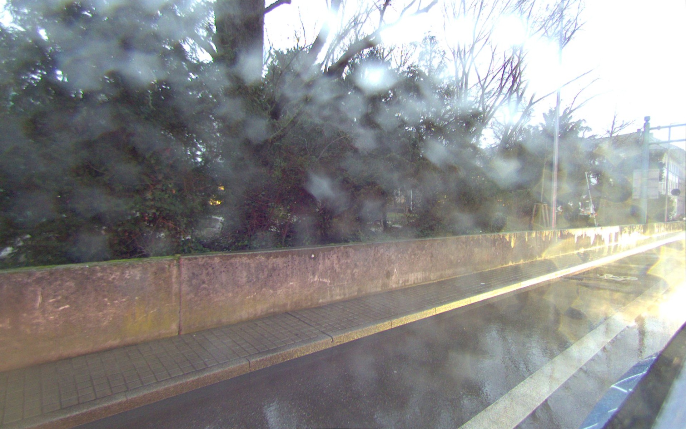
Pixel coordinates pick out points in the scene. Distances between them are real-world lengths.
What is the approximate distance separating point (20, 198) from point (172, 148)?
7.26 feet

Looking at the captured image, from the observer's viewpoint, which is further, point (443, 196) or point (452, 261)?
point (443, 196)

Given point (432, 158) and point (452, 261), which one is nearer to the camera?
point (452, 261)

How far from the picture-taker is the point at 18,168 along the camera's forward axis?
14.4 ft

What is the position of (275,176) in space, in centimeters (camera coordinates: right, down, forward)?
(-132, -70, 749)

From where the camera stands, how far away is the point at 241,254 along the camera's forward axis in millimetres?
6241

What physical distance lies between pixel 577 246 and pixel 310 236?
10.3 metres

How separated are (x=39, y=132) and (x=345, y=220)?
4994mm

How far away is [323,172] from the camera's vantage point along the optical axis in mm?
7573

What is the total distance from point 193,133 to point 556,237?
35.3 feet

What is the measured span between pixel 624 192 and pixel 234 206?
3259cm

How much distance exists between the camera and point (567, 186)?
18.6 meters

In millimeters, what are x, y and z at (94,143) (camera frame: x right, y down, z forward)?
(-3495, -915, 5072)

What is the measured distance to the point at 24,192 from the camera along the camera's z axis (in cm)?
457

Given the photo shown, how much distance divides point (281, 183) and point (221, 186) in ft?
3.86

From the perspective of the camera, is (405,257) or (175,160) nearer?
(175,160)

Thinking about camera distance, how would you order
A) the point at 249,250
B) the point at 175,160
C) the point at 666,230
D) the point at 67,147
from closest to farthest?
1. the point at 67,147
2. the point at 175,160
3. the point at 249,250
4. the point at 666,230

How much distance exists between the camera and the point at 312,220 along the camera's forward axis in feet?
23.5

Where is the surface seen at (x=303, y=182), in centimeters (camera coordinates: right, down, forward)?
(-63, -49, 632)

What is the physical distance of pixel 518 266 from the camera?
8840 mm

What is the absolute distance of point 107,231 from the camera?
4878 millimetres

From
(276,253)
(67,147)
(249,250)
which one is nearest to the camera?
(67,147)

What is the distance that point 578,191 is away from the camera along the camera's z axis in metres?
20.5
